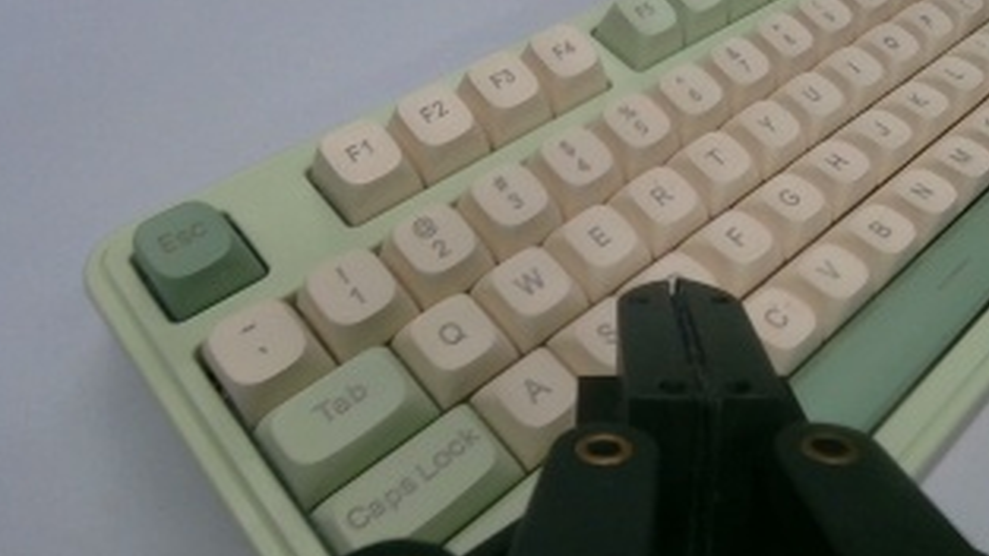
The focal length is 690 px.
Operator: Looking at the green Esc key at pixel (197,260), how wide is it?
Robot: 1.9 centimetres
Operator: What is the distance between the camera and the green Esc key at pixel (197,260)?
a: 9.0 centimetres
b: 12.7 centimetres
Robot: b
